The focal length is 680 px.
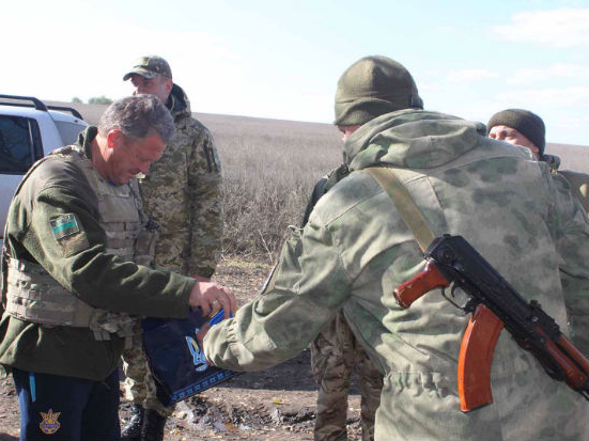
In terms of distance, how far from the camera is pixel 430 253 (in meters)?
1.78

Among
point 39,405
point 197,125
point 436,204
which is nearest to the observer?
point 436,204

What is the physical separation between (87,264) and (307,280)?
0.87 m

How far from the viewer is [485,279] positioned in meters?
1.79

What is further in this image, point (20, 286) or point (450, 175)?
point (20, 286)

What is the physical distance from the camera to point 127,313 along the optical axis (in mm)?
2646

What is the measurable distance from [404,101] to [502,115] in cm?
175

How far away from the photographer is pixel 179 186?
14.1 feet

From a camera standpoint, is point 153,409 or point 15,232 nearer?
point 15,232

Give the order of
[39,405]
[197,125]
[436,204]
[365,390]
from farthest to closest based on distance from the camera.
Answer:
[197,125]
[365,390]
[39,405]
[436,204]

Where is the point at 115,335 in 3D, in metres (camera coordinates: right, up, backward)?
(-0.70, -0.45, -2.69)

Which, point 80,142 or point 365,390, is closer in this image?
point 80,142

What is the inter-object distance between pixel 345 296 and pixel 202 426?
2654 mm

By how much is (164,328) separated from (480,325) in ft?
4.66

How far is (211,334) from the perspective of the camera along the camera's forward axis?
2283 millimetres

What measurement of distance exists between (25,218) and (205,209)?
6.20 feet

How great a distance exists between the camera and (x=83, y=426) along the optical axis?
2799 mm

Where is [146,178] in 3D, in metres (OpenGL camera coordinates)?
(-0.91, 0.26, -4.24)

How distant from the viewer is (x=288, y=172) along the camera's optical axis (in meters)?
12.3

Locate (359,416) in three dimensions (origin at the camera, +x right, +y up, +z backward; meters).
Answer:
(0.42, -1.28, -4.45)

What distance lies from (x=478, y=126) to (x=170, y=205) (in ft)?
8.62

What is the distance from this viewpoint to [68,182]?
250 cm

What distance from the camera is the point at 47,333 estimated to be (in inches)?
99.8
